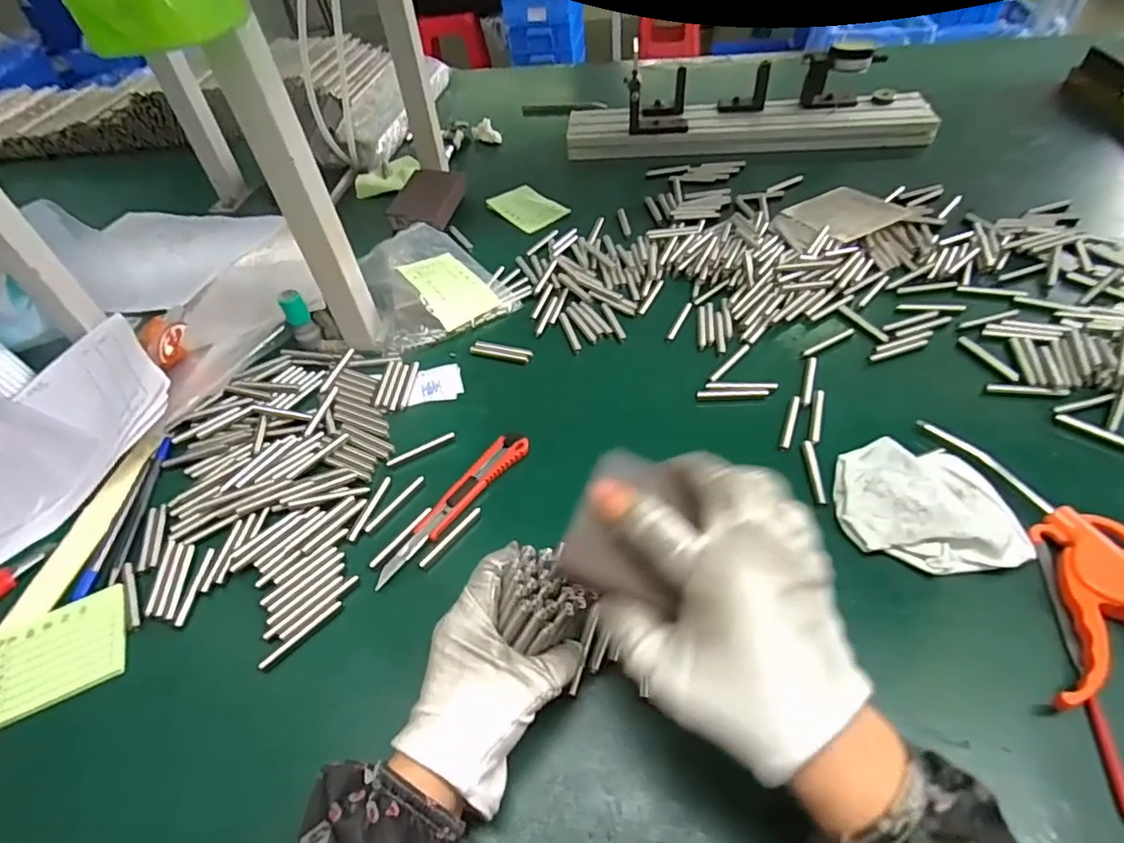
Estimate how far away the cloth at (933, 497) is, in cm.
38.2
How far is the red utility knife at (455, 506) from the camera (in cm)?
43.0
